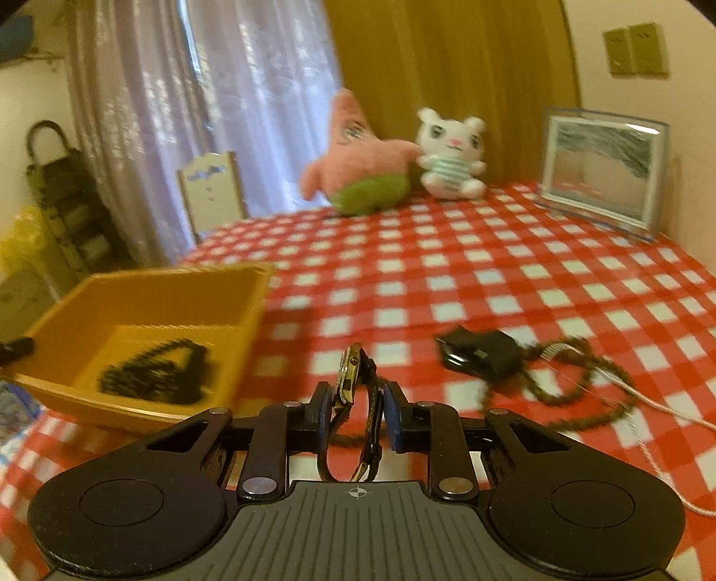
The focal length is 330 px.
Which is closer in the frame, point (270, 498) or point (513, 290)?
point (270, 498)

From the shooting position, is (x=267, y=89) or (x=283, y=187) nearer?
(x=267, y=89)

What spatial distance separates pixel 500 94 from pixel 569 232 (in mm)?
348

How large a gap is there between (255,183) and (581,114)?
4.808 ft

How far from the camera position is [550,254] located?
35.5cm

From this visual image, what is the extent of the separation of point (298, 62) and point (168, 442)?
63.60 inches

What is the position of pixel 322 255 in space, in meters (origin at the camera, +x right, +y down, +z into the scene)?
(-0.050, -0.077, 0.481)

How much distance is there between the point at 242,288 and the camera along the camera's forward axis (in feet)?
1.126

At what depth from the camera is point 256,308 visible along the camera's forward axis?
27.0 cm

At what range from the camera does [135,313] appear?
0.358 m

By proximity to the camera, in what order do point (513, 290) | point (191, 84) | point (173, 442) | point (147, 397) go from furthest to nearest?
point (191, 84)
point (513, 290)
point (147, 397)
point (173, 442)

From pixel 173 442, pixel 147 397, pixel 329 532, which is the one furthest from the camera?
pixel 147 397

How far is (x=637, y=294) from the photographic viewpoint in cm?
25.3

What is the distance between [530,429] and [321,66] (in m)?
1.577

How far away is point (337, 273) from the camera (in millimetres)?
420

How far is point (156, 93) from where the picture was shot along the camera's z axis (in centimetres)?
126.2

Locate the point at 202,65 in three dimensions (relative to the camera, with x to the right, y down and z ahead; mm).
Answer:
(-759, -1197, 1190)

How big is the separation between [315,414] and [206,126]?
1739 millimetres

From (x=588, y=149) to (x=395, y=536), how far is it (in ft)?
1.762

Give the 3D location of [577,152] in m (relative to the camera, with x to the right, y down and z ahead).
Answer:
(0.332, -0.236, 0.384)

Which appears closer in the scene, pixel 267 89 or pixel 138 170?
pixel 267 89

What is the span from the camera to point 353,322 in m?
0.322

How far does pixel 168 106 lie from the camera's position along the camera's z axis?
130.5 centimetres
